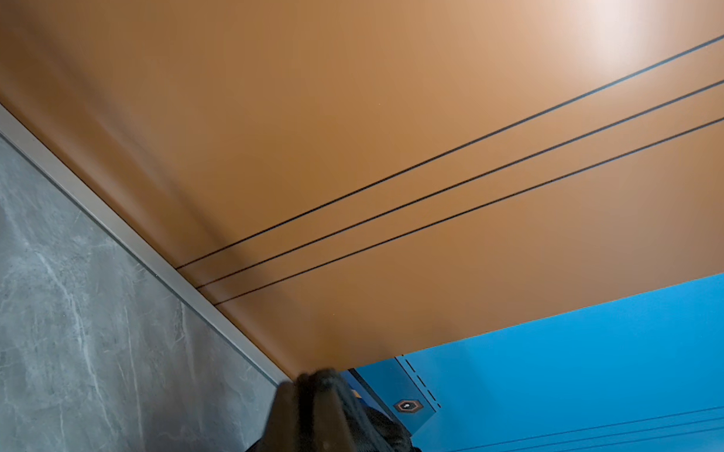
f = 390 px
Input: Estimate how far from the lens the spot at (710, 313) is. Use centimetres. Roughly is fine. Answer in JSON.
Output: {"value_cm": 54}
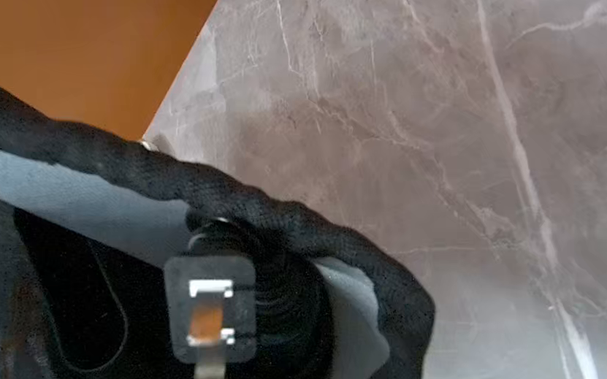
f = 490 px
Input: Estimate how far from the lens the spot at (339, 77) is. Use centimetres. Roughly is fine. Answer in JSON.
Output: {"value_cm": 34}
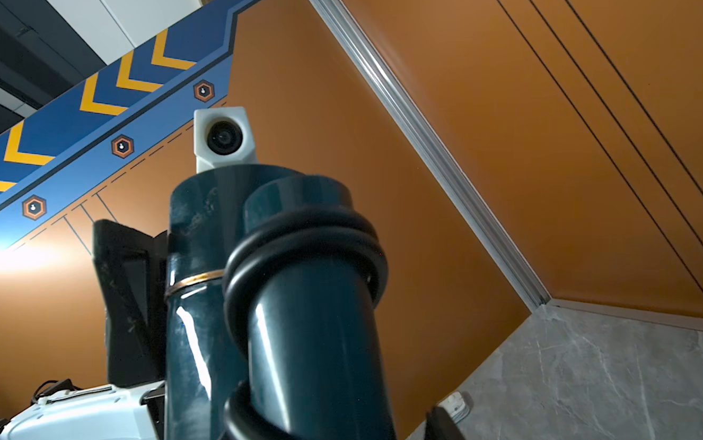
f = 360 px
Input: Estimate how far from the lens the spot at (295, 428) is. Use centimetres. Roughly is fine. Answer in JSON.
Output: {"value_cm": 7}
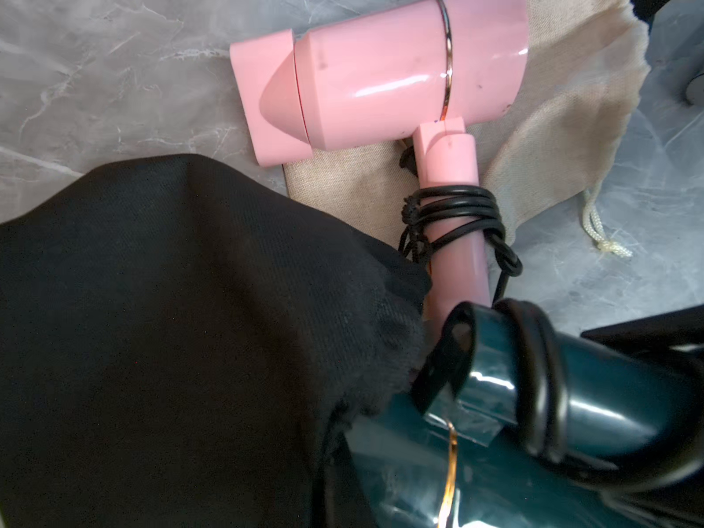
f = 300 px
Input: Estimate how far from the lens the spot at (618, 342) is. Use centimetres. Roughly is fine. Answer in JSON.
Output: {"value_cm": 12}
